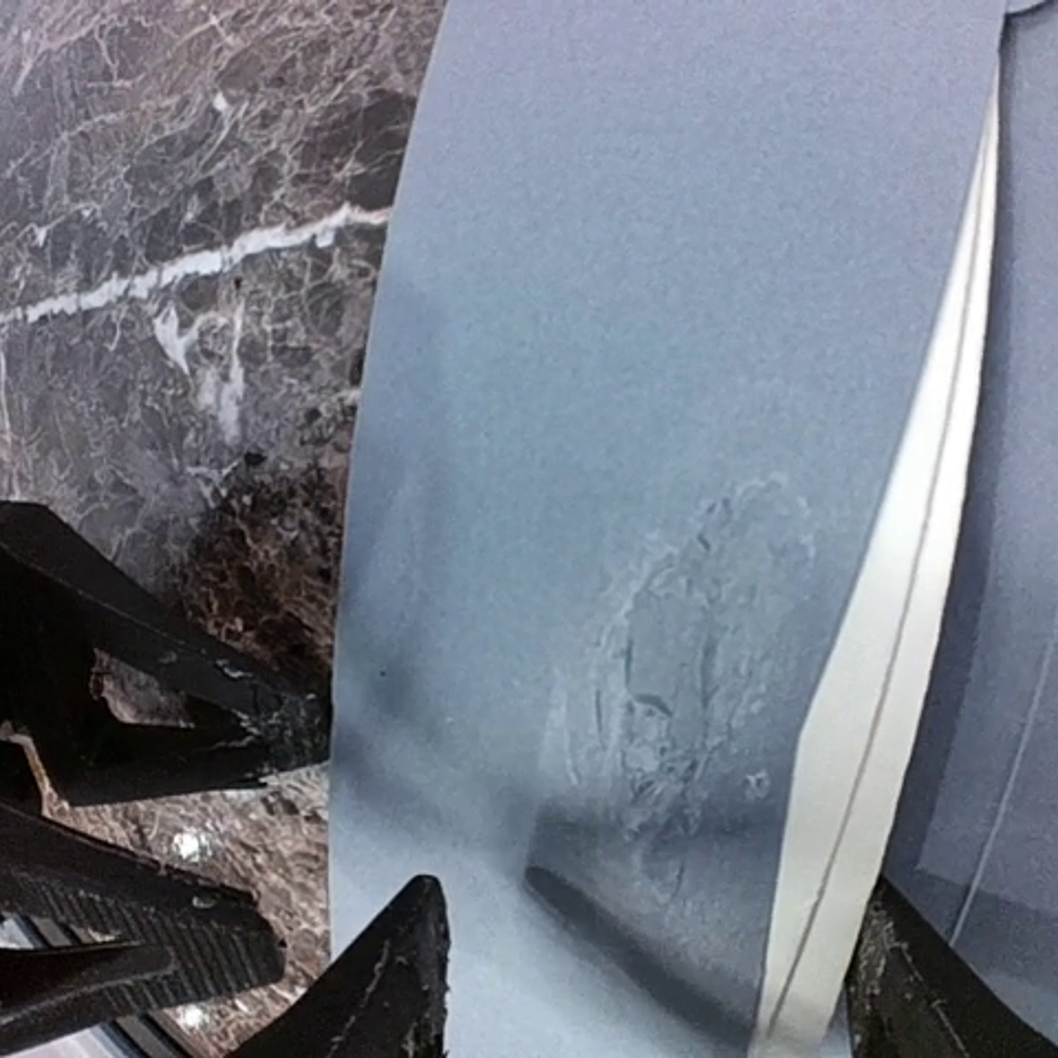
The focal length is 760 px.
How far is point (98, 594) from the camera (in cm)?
11.1
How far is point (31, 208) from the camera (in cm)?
17.2
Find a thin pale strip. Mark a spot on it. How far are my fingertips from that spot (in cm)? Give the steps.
Where the fingertips would meet: at (645, 914), depth ~ 9.4 cm
Thin pale strip: at (862, 721), depth ~ 8.4 cm
Forward = object depth - fingertip depth = 8.4 - 9.4 = -1.0 cm
Right of the fingertips ~ 2.5 cm
Down from the fingertips ~ -3.0 cm
Straight-line distance = sqrt(forward**2 + right**2 + down**2) = sqrt((-1.0)**2 + 2.5**2 + (-3.0)**2) = 4.0 cm
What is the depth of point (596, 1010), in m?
0.10
